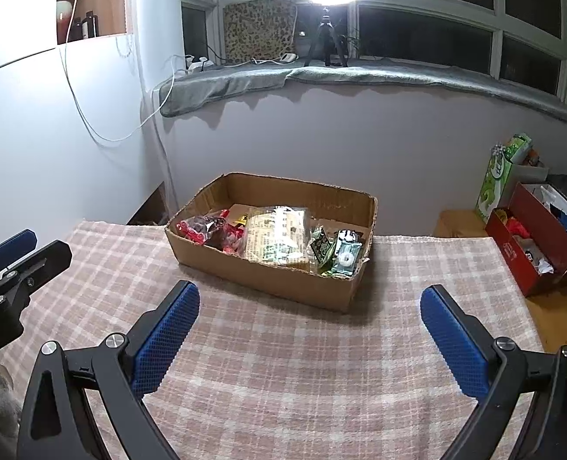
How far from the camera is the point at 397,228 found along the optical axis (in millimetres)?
874

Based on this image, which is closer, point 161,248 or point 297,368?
point 297,368

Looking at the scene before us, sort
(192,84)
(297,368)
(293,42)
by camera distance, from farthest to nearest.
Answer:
(293,42) > (192,84) > (297,368)

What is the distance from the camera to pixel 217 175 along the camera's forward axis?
83.7 cm

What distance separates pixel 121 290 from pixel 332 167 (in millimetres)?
637

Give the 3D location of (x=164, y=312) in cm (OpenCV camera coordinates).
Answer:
(-4.2, 3.0, 8.6)

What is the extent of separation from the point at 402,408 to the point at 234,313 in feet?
0.697

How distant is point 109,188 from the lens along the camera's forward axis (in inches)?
23.91

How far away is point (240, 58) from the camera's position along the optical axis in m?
1.137

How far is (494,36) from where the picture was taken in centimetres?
86.9

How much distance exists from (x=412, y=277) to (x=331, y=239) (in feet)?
0.419

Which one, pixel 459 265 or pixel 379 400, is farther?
pixel 459 265

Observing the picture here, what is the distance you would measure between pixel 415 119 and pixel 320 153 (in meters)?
0.292

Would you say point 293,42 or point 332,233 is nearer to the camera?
point 332,233

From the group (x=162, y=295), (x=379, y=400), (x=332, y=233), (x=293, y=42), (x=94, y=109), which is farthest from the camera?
(x=293, y=42)

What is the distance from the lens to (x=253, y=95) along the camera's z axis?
66.9cm

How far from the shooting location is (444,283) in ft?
0.995

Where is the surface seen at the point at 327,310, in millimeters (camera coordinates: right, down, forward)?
(50, 94, 300)

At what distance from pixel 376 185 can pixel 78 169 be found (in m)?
0.825

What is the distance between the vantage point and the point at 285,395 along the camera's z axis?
8.83 inches

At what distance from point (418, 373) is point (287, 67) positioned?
0.855 m

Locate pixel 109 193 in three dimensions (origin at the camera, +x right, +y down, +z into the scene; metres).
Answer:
(-0.470, -0.085, 0.609)

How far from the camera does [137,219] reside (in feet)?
2.908
